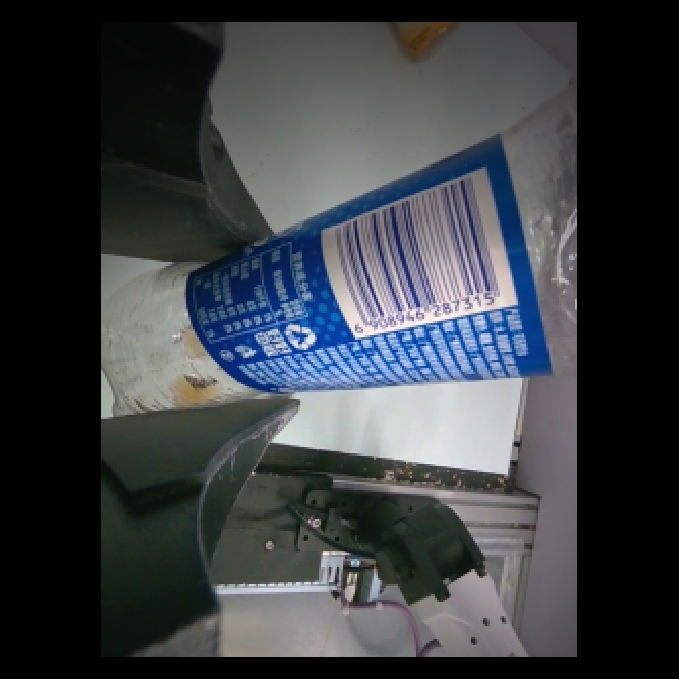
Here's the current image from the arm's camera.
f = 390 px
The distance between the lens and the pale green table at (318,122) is 45.9 centimeters.
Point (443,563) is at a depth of 35.0 centimeters.
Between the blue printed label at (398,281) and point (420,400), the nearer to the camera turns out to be the blue printed label at (398,281).
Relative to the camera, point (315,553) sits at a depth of 44.4 centimeters.
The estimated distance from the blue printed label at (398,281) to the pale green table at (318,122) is 45.7 centimeters.
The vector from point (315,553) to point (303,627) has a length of 8.6 centimeters.
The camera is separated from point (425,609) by 34.1 centimeters.
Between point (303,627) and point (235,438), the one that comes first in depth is point (235,438).
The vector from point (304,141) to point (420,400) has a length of 35.5 centimeters.
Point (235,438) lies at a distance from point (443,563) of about 33.8 centimeters.
